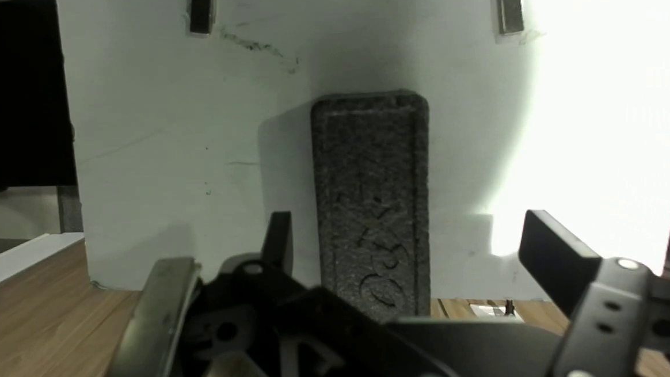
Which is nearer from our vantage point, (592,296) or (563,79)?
(592,296)

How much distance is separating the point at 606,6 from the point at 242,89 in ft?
0.569

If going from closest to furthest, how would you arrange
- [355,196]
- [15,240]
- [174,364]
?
[174,364]
[355,196]
[15,240]

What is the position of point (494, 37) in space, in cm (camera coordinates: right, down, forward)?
(7.5, -7.1, 19.7)

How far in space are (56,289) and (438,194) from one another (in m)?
0.929

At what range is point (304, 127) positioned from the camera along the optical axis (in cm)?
20.9

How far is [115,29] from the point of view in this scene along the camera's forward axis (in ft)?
0.665

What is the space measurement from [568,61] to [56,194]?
1.335 m

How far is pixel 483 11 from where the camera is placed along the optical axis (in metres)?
0.195

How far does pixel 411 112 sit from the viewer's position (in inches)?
7.28

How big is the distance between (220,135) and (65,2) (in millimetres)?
96

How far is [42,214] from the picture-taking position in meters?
1.198

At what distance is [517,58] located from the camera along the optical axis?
0.199m

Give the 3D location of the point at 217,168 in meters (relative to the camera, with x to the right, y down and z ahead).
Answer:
(-0.060, -0.010, 0.215)

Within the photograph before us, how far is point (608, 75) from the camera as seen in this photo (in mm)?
198

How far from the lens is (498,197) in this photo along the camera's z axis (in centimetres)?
21.0

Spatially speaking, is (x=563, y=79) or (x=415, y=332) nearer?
(x=415, y=332)

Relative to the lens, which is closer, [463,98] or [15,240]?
[463,98]

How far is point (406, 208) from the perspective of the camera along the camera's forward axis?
0.189 m

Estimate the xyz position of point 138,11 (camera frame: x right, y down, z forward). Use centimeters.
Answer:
(-9.4, -8.5, 20.1)

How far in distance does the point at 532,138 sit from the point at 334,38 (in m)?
0.107

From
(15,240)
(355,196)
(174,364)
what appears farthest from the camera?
(15,240)

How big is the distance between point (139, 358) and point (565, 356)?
0.260 feet
